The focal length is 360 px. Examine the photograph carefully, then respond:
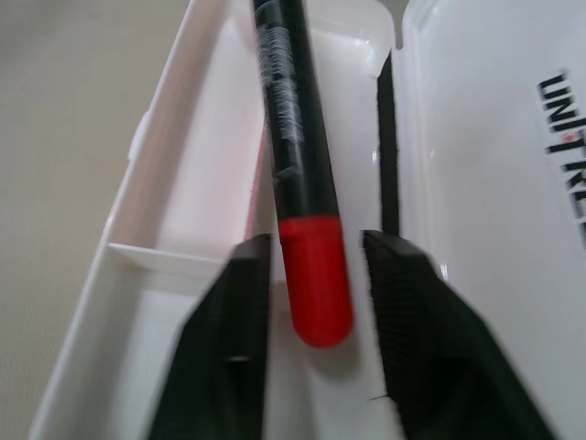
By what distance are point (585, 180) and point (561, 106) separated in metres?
0.022

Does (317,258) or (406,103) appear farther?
(406,103)

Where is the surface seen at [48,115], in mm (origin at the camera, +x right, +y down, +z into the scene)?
(-85, -37, 128)

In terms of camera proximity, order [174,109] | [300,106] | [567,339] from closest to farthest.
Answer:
[567,339] < [300,106] < [174,109]

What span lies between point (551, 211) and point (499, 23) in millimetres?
68

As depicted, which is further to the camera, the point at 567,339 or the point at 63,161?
the point at 63,161

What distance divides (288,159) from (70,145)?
80mm

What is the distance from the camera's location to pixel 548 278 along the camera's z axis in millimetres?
84

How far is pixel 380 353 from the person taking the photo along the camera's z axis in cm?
8.6

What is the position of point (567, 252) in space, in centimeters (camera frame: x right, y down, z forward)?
(6.5, 0.8, 8.3)

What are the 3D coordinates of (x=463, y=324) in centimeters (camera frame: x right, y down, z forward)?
(3.1, 1.9, 6.4)

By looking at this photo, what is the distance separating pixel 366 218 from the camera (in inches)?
5.10

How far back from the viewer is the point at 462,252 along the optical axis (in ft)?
0.343

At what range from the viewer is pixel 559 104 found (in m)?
0.094

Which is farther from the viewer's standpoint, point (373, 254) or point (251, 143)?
point (251, 143)

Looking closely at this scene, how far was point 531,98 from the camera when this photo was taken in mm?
101

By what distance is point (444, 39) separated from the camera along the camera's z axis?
13.5 cm

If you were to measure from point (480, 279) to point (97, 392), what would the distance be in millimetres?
105

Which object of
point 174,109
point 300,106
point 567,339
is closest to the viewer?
point 567,339

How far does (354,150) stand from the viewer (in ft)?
0.464

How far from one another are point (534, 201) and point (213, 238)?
0.300 feet

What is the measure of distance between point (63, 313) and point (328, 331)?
73mm

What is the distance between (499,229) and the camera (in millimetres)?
97
